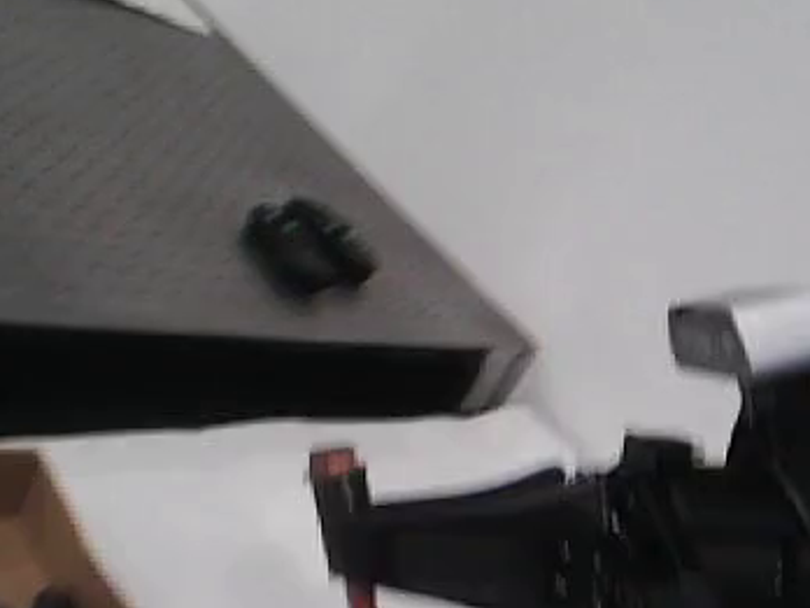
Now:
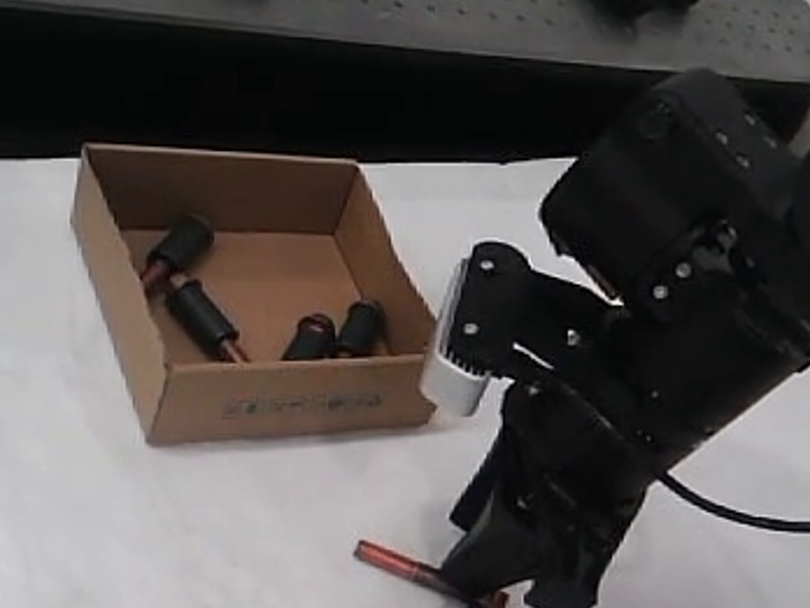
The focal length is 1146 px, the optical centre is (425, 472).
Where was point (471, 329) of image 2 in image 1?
moved
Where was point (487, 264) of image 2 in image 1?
moved
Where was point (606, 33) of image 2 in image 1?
[289, 308]
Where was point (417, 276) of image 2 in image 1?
[113, 559]
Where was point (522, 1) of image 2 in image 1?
[205, 278]
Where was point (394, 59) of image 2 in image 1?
[77, 338]
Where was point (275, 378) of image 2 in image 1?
out of view
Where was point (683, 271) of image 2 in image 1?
moved
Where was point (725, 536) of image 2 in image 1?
out of view
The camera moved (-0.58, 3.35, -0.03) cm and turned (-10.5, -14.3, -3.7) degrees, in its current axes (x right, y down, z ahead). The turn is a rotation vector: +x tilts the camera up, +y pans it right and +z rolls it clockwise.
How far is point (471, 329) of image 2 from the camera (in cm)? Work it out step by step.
Same point in image 1: it moved, so can't triangulate
Depth by eye: about 40.7 cm
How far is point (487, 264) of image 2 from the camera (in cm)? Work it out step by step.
Same point in image 1: it moved, so can't triangulate
Depth by eye: about 40.6 cm
